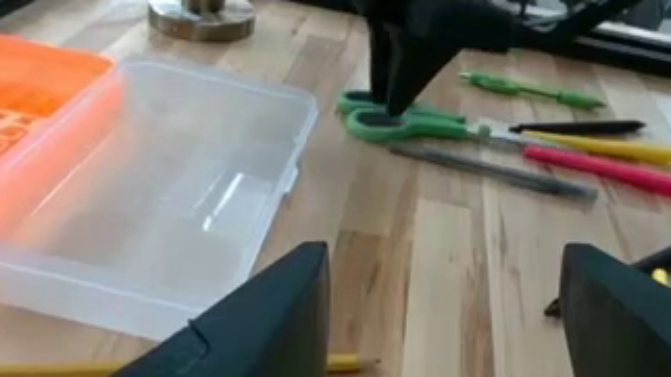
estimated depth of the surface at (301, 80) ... 56.8 cm.
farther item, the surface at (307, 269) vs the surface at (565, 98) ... The surface at (565, 98).
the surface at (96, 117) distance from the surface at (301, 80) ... 19.3 cm.
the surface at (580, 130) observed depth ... 55.2 cm.
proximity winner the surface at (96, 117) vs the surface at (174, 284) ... The surface at (174, 284).
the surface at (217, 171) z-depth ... 42.7 cm.
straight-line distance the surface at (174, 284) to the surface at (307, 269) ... 25.5 cm.
